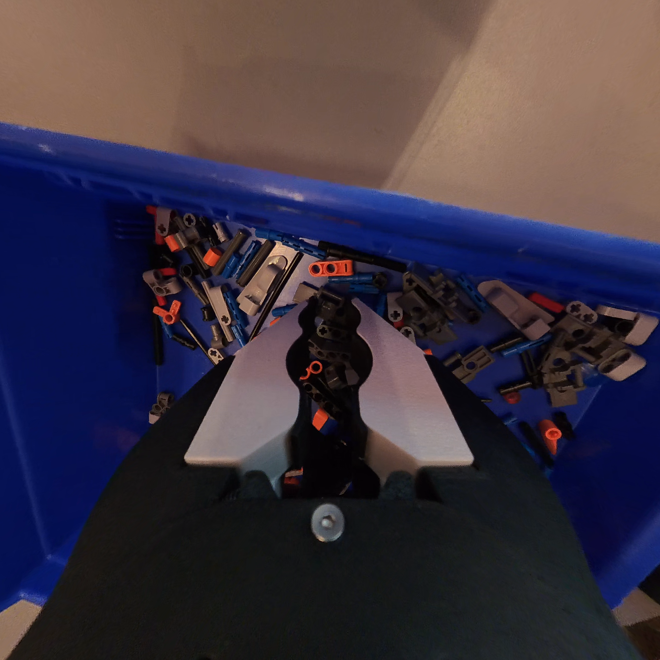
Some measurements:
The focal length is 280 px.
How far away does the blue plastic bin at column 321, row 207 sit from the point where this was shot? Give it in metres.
0.049 metres
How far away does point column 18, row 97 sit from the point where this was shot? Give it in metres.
0.153 metres
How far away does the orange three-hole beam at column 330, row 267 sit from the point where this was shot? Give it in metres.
0.147 metres
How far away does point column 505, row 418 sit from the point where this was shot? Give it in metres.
0.160 metres
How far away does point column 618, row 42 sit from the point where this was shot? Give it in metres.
0.107 metres
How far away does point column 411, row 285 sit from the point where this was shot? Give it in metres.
0.140 metres
